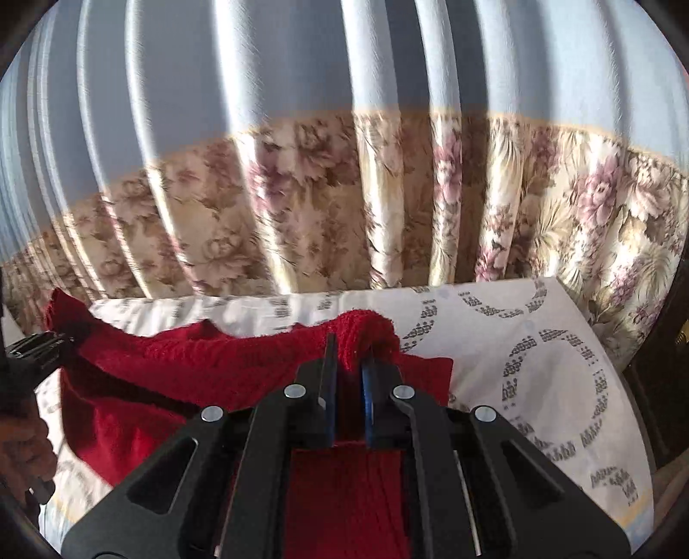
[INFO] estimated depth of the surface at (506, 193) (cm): 37.3
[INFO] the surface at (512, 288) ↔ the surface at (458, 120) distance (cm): 26.8
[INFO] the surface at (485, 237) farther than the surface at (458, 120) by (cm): 12.2
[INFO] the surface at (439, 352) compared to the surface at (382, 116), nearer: surface at (439, 352)
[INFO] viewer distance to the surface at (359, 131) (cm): 36.3
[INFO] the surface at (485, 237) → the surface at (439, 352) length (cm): 27.6
